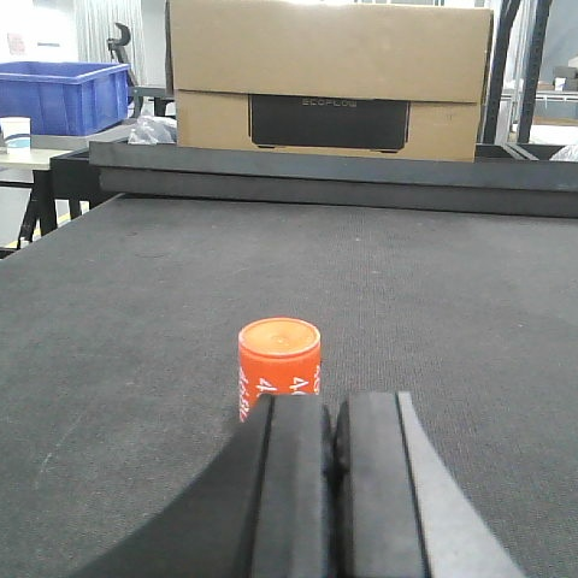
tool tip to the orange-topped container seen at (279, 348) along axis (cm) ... 18.1
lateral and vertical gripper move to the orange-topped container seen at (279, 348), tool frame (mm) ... left by 23, down by 89
